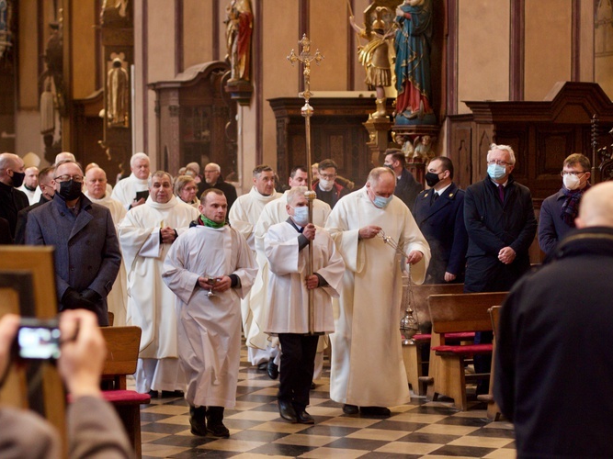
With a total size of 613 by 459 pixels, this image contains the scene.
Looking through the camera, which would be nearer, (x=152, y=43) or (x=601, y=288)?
(x=601, y=288)

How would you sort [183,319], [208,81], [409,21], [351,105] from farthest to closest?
1. [208,81]
2. [351,105]
3. [409,21]
4. [183,319]

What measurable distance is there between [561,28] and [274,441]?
8554 millimetres

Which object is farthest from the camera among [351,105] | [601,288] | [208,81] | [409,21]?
[208,81]

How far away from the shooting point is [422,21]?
1436 centimetres

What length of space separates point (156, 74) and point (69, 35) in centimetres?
932

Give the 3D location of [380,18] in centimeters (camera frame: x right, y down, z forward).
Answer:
(104, -294, 1602)

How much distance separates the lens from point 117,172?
29873 mm

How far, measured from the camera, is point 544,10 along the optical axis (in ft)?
47.0

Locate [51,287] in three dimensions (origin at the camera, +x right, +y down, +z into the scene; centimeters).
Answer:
(-55, 13, 248)

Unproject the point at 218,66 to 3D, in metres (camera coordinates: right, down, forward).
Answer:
(-1.69, -3.13, 22.04)

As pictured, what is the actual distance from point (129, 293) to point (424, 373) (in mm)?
2652

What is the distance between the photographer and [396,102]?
14.8 m

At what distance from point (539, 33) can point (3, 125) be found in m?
24.7

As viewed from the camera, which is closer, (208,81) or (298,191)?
(298,191)

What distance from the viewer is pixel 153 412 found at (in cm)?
880

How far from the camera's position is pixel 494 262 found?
30.3 ft

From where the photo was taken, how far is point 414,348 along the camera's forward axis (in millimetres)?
9566

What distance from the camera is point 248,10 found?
757 inches

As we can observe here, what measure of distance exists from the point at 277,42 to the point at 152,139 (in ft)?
18.1

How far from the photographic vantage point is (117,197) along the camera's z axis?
1306 centimetres

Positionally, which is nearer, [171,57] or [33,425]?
[33,425]

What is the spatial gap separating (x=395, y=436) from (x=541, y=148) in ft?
21.3
